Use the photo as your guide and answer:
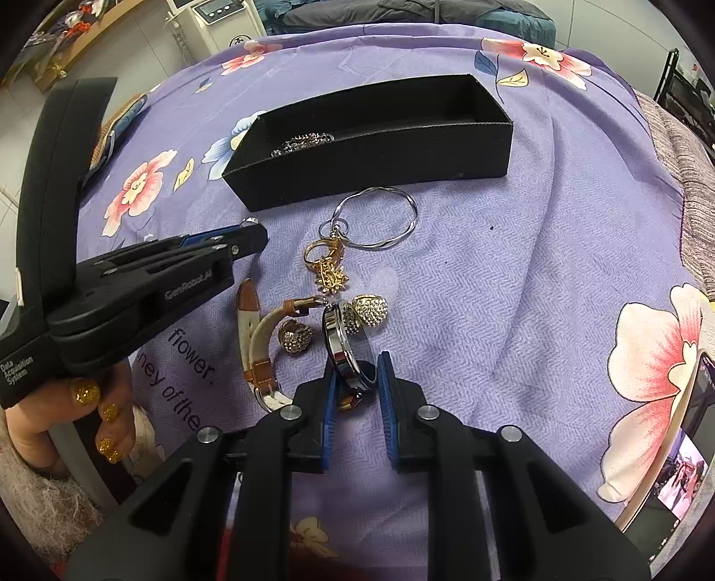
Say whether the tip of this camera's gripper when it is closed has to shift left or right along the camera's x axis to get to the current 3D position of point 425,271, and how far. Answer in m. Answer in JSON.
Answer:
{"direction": "right", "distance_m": 0.035}

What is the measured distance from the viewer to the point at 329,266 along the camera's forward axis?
0.497ft

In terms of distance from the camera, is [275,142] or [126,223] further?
[126,223]

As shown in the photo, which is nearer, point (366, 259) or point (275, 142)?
point (366, 259)

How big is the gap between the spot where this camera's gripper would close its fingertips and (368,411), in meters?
0.02

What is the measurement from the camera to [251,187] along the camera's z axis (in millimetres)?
176

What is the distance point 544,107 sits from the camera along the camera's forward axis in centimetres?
17.3

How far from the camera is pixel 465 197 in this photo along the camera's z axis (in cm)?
15.4

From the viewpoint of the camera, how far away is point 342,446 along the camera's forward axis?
110 millimetres

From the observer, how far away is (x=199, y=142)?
29.8 centimetres

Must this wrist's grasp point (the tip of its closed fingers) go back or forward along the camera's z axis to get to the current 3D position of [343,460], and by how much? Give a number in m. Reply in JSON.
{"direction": "back", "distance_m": 0.023}

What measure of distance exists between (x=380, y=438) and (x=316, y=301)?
73 mm

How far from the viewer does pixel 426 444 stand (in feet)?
0.22

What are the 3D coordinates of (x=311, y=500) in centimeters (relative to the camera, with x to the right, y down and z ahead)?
(-2.1, 9.7, 9.8)

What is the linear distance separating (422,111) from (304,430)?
0.801 ft

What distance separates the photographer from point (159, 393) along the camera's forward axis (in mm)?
140

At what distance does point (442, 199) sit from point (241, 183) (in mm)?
137

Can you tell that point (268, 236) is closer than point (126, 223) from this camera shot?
Yes

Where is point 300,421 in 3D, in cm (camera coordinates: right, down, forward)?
(-1.6, 3.8, 7.2)

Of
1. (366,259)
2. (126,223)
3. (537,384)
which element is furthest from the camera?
(126,223)

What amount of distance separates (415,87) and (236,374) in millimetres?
249

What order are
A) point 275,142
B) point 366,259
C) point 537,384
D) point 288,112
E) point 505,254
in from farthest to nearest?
point 275,142, point 288,112, point 366,259, point 505,254, point 537,384

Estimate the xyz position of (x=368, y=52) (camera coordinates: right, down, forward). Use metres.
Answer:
(0.019, -0.376, 0.316)

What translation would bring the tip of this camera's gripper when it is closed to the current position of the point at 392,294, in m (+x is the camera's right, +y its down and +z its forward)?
(0.017, -0.034, 0.010)

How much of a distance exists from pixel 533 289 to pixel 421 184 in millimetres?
97

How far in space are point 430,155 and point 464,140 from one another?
2.4cm

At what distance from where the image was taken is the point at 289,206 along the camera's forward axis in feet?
0.63
